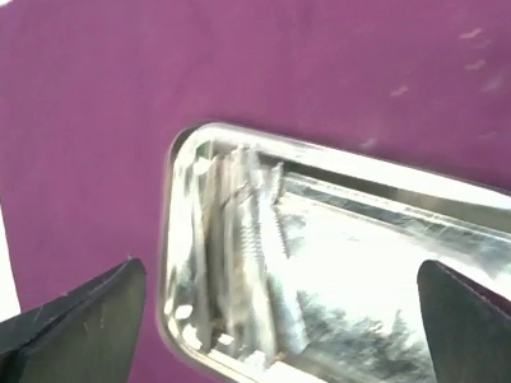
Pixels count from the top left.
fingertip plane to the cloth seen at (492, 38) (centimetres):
11.8
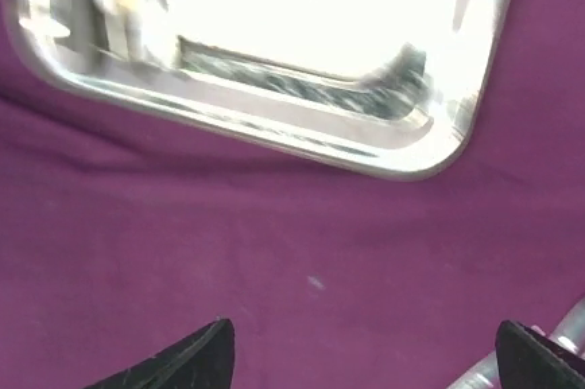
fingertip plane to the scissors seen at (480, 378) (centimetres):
5.8
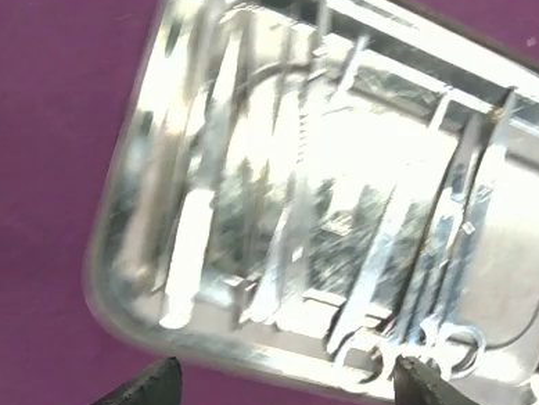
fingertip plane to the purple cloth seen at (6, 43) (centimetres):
11.0
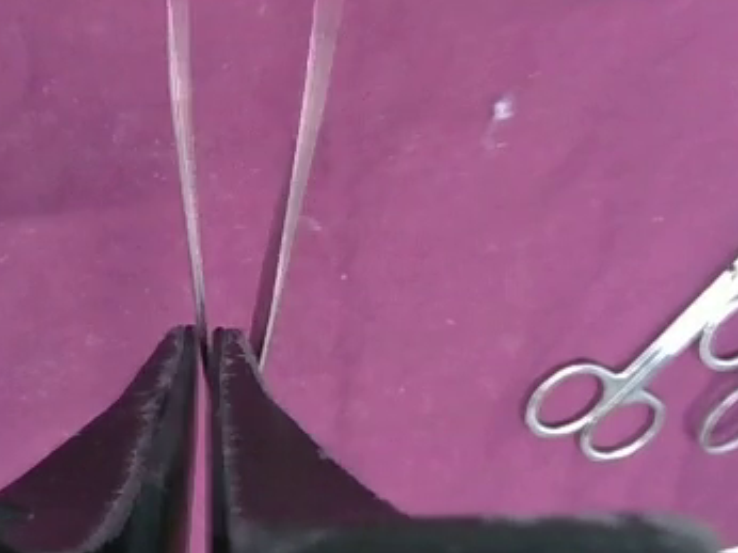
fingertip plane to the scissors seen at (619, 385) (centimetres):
4.2
